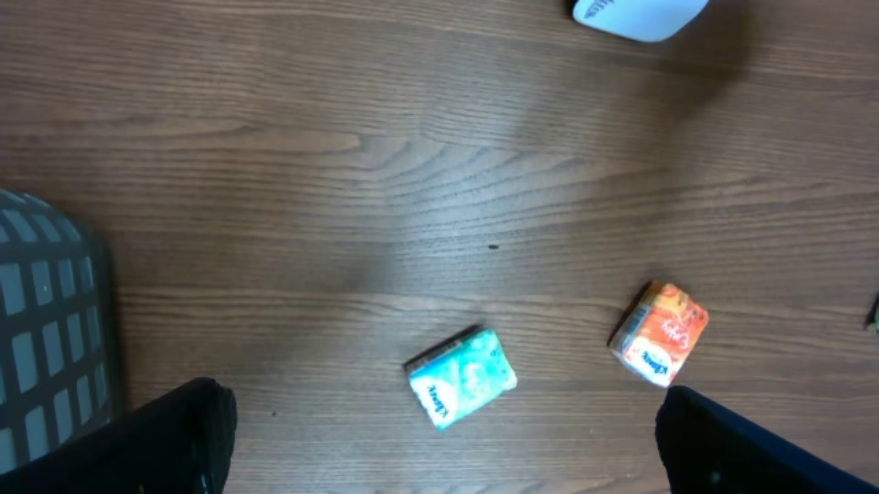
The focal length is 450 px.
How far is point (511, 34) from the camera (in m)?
0.362
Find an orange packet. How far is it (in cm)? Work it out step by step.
Pixel: (657, 335)
Edges: (633, 371), (687, 294)
Size in pixels = sqrt((687 - 633)^2 + (371 - 294)^2) = 94 px
Actual size ≈ 7.9 cm
Depth = focal length * actual size / size in pixels = 450 * 7.9 / 94 = 37.8 cm
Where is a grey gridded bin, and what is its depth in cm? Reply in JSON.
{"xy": [59, 354], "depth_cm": 23.3}
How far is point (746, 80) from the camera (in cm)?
40.4
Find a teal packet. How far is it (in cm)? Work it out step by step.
Pixel: (462, 375)
Edges: (419, 399), (502, 351)
Size in pixels = sqrt((502 - 419)^2 + (399 - 351)^2) = 96 px
Actual size ≈ 7.3 cm
Depth = focal length * actual size / size in pixels = 450 * 7.3 / 96 = 34.2 cm
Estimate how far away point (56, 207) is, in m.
0.312
